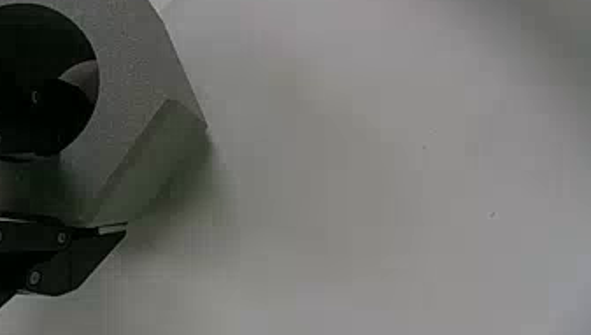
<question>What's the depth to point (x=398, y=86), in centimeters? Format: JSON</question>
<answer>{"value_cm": 20.3}</answer>
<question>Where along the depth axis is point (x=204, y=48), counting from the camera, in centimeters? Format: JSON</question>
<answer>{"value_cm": 20.2}</answer>
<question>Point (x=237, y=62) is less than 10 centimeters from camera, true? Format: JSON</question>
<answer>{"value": false}</answer>
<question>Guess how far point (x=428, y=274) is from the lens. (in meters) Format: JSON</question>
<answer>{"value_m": 0.183}</answer>
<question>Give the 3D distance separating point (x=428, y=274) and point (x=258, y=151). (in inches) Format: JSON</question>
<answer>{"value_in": 4.0}</answer>
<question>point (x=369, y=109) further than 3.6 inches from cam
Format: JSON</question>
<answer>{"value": true}</answer>
